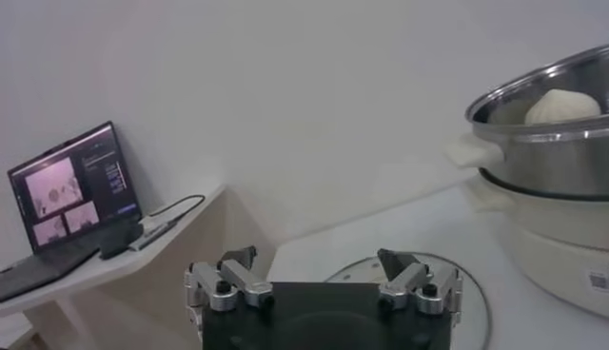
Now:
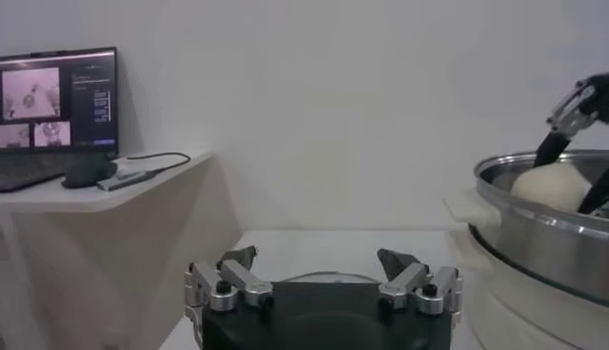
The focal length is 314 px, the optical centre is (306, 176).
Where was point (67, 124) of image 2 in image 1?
[91, 203]
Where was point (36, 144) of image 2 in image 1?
[71, 230]
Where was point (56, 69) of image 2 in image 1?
[68, 159]
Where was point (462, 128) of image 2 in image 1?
[450, 79]
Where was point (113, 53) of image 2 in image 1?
[110, 127]
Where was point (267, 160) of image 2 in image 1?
[277, 174]
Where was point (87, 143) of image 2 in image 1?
[112, 214]
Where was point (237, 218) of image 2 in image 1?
[268, 238]
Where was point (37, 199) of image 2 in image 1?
[82, 277]
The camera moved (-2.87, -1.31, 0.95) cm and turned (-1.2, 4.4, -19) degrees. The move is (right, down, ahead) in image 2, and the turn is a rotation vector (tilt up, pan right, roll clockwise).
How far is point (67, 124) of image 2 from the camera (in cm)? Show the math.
Match in image 1: (91, 203)
Lens distortion: small
Corrected for the turn = (91, 203) rotated by (1.2, -4.4, 19) degrees = (58, 118)
Parallax in x = 58 − 67 = -9 px, too small to triangulate
Estimated depth ≈ 73.7 cm
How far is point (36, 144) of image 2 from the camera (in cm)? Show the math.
Match in image 1: (71, 230)
Lens distortion: small
Corrected for the turn = (71, 230) rotated by (1.2, -4.4, 19) degrees = (27, 138)
Parallax in x = 27 − 36 = -9 px, too small to triangulate
Estimated depth ≈ 75.0 cm
